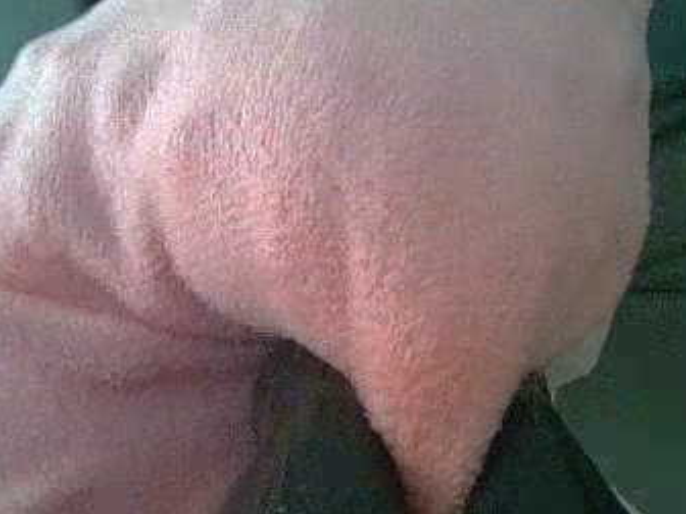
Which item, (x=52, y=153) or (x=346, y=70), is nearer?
(x=346, y=70)

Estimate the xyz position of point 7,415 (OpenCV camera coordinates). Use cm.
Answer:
(-4.1, 2.0, 9.8)

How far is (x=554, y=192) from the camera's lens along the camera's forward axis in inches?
3.14

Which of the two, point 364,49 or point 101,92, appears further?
point 101,92

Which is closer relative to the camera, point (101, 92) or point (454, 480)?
point (454, 480)

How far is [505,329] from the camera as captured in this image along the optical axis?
7.0 cm

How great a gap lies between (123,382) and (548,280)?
2.09 inches

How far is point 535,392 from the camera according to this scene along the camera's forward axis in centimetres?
7.1

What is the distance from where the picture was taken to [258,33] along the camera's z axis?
3.47 inches

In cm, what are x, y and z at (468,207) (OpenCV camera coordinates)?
(1.1, -0.4, 7.4)

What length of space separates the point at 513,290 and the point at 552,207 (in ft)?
0.037

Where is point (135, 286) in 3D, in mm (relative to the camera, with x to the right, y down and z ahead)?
(-24, 4, 95)

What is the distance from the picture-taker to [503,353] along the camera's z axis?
0.229ft

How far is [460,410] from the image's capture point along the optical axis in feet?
0.223

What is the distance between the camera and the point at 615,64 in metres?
0.106

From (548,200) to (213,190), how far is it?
0.033m

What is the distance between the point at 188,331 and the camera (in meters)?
0.097

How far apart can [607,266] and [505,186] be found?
22 millimetres

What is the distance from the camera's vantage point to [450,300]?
2.76 inches
